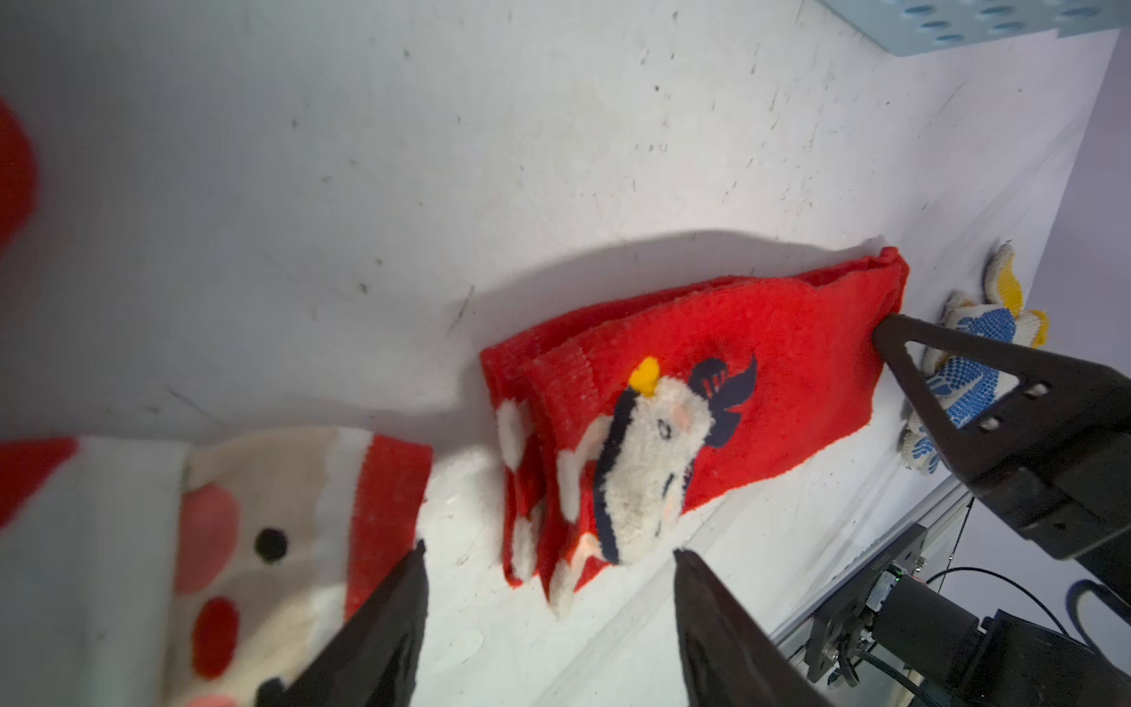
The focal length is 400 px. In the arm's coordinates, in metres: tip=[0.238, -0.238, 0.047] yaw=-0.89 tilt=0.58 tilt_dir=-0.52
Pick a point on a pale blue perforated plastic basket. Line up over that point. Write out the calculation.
Pale blue perforated plastic basket: at (909, 27)
Where the gripper would land: (515, 515)
Gap right in the image ≈ 0.149 m
Gap up in the image ≈ 0.138 m
Image right, in the arm's axes = (cos(yaw), sin(yaw)) = (cos(-0.89), sin(-0.89)) = (0.629, -0.777)
Image up, in the arm's axes = (-sin(yaw), cos(yaw)) = (0.777, 0.629)
Move = gap right * image right + gap up * image up = 0.149 * (0.629, -0.777) + 0.138 * (0.777, 0.629) = (0.201, -0.029) m
New position = tip + move = (0.238, -0.238) + (0.201, -0.029) = (0.439, -0.267) m
Distance to move = sqrt(0.201^2 + (-0.029)^2) = 0.203 m
Lined up before moving (within 0.02 m)? 0.203 >= 0.02, so no
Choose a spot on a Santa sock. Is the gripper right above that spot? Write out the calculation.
Santa sock: at (300, 504)
Where the gripper would land: (515, 515)
Gap right in the image ≈ -0.050 m
Gap up in the image ≈ 0.019 m
Image right, in the arm's axes = (cos(yaw), sin(yaw)) = (cos(-0.89), sin(-0.89)) = (0.629, -0.777)
Image up, in the arm's axes = (-sin(yaw), cos(yaw)) = (0.777, 0.629)
Move = gap right * image right + gap up * image up = -0.050 * (0.629, -0.777) + 0.019 * (0.777, 0.629) = (-0.017, 0.051) m
New position = tip + move = (0.238, -0.238) + (-0.017, 0.051) = (0.221, -0.187) m
Distance to move = sqrt((-0.017)^2 + 0.051^2) = 0.054 m
Lined up (within 0.02 m)? 0.054 >= 0.02, so no
